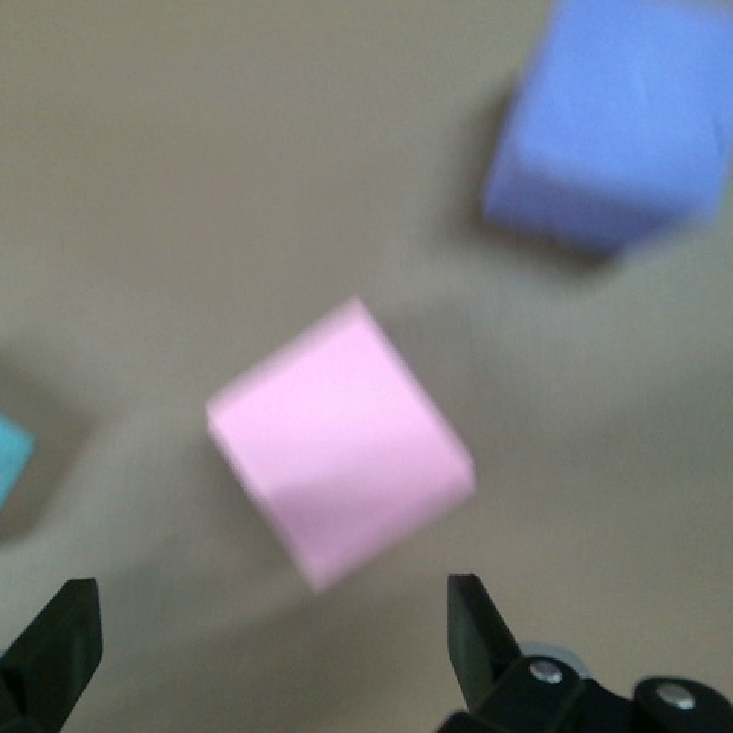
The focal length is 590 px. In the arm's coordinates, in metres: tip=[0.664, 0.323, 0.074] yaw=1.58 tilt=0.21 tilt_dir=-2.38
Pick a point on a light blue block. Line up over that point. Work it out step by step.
Light blue block: pixel (625, 122)
Spot straight below the gripper: (314, 523)
Gap right in the image ≈ 0.101 m
Gap up in the image ≈ 0.129 m
Image right, in the arm's axes = (cos(yaw), sin(yaw)) = (cos(1.58), sin(1.58)) = (-0.009, 1.000)
Image up, in the arm's axes = (-sin(yaw), cos(yaw)) = (-1.000, -0.009)
Move = gap right * image right + gap up * image up = 0.101 * (-0.009, 1.000) + 0.129 * (-1.000, -0.009) = (-0.130, 0.100) m
Target = tip + move = (0.664, 0.323) + (-0.130, 0.100) = (0.534, 0.423) m
Distance to move = sqrt((-0.130)^2 + 0.100^2) = 0.164 m
Lined up before the move (within 0.02 m)? 0.164 >= 0.02, so no
